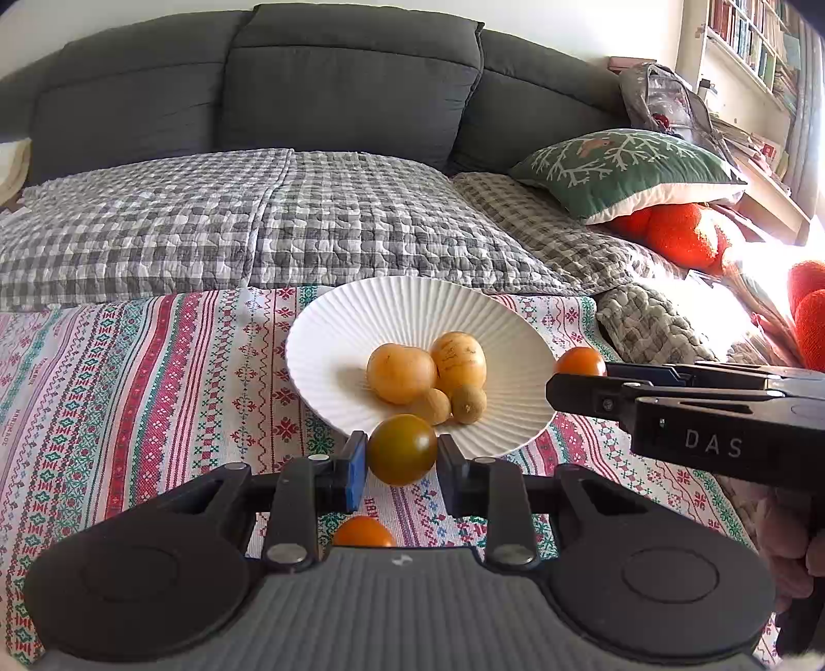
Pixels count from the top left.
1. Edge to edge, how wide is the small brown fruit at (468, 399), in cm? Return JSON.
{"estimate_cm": 2.4}
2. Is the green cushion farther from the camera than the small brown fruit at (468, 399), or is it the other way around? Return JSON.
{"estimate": "green cushion"}
